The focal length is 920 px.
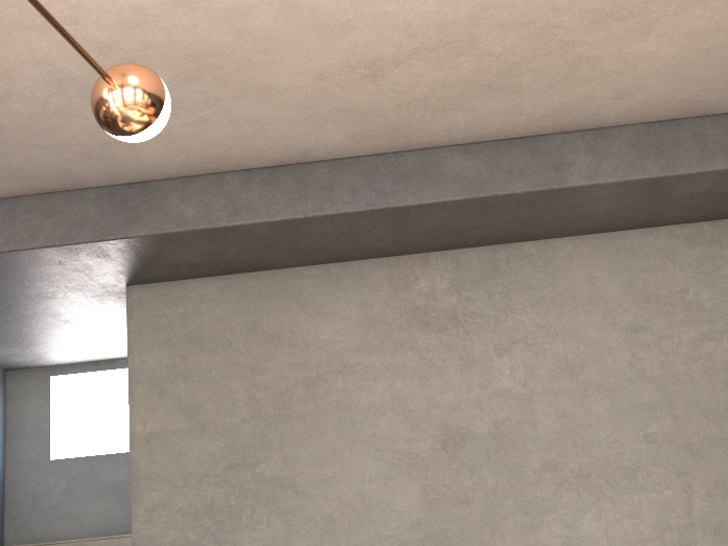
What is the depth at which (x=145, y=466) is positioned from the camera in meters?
5.08

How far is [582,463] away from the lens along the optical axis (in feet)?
16.0

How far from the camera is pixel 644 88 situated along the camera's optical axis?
14.1 feet

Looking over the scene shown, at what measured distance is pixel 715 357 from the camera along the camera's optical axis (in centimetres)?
499

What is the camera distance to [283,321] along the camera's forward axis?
5270 millimetres

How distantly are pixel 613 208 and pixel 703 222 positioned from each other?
69 cm

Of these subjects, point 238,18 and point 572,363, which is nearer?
point 238,18

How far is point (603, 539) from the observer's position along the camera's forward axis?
4.75 meters

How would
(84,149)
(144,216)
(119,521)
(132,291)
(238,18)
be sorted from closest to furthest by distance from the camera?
(238,18) < (84,149) < (144,216) < (132,291) < (119,521)

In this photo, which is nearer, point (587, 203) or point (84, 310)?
point (587, 203)

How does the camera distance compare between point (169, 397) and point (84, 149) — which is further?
point (169, 397)

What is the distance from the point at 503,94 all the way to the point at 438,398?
67.8 inches

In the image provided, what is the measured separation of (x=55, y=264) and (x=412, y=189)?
1957 mm

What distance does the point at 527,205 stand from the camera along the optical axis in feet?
15.6

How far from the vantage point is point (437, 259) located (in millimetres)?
5303

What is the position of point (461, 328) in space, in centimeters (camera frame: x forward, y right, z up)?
(516, 55, -31)

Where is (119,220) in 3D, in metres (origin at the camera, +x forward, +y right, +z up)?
(4.73, -1.24, 0.26)

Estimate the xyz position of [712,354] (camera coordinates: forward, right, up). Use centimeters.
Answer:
(500, 191, -45)

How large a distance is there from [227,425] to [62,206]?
4.81 feet

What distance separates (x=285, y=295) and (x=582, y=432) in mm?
1827

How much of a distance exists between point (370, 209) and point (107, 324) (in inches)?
93.8

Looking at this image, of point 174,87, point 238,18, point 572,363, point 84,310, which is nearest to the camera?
point 238,18

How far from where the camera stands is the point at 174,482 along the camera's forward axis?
5038mm
